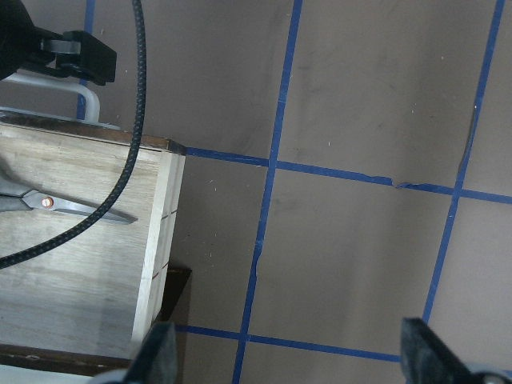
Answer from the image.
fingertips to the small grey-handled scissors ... 31 cm
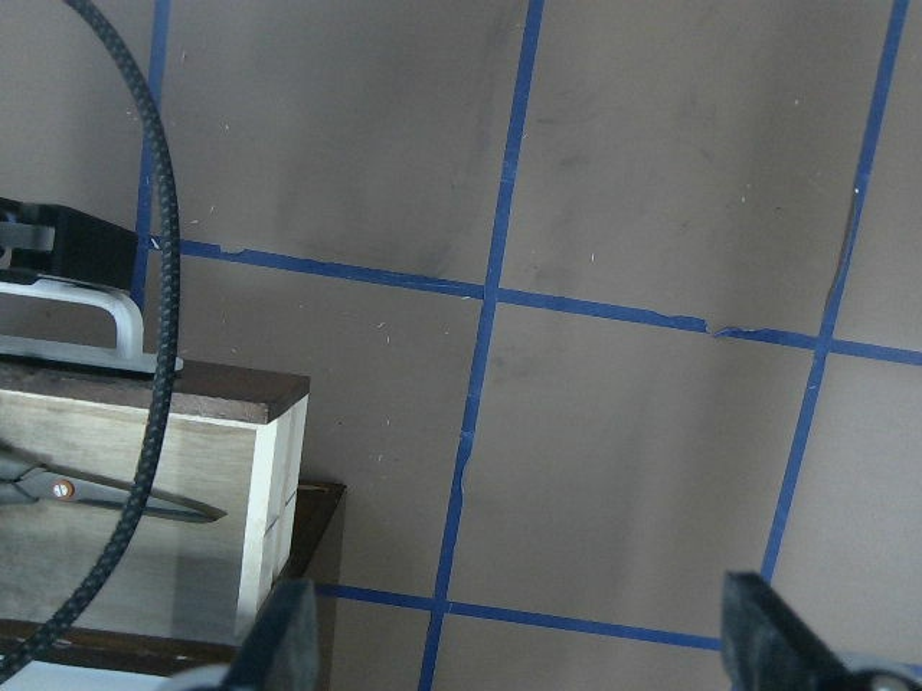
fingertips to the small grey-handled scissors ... 29 cm
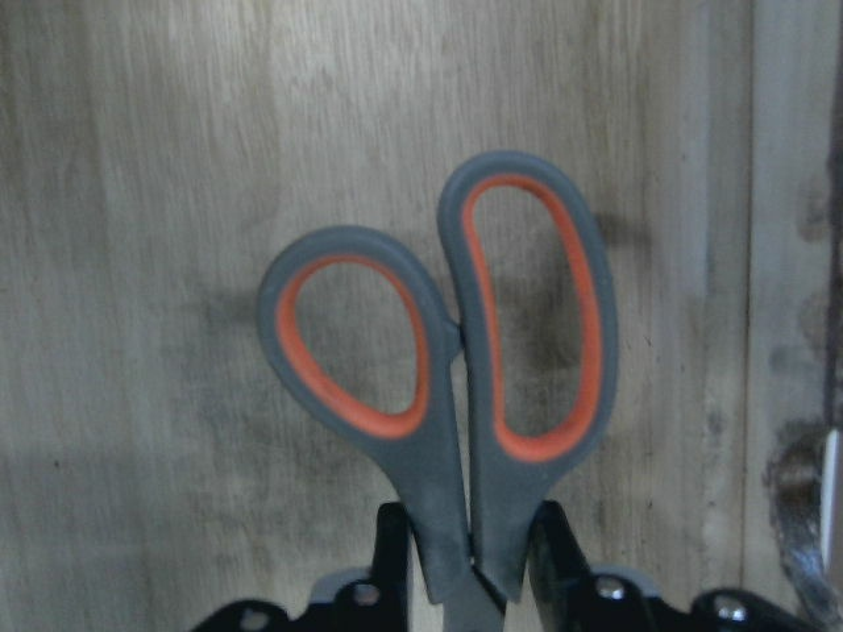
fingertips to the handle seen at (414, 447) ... 4 cm
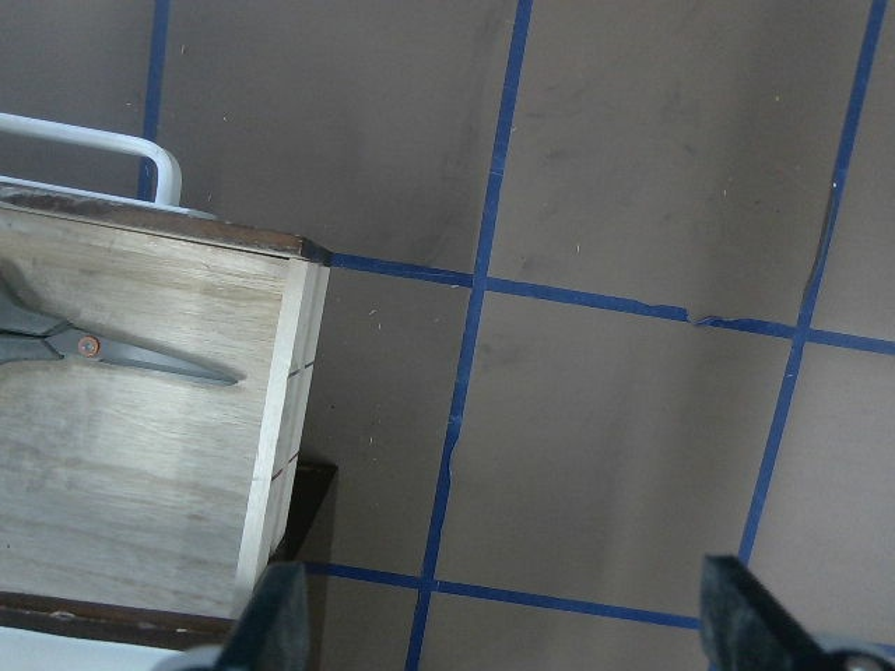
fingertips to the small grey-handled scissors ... 31 cm
